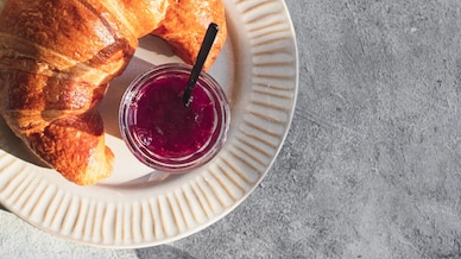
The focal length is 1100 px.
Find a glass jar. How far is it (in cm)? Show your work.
Location: (174, 119)
Edge pixels: (120, 105), (227, 132)
Size in pixels = sqrt((227 - 120)^2 + (132 - 105)^2) = 110 px
Physical size ≈ 6.4 cm
Distance = focal length * physical size / size in pixels = 1100 * 6.4 / 110 = 64.0 cm
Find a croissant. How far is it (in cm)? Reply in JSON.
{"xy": [93, 37], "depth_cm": 60.5}
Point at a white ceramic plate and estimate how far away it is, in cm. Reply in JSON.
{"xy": [130, 182], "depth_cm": 67.1}
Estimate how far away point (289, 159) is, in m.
0.69
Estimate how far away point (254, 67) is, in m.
0.67
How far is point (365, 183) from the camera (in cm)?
69.8
